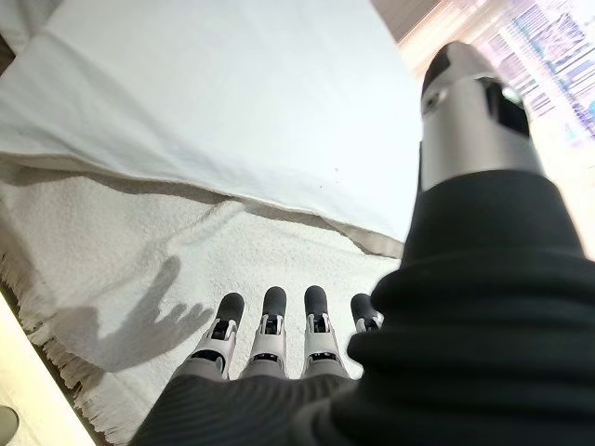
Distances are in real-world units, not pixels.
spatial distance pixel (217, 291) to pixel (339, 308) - 14.4 centimetres
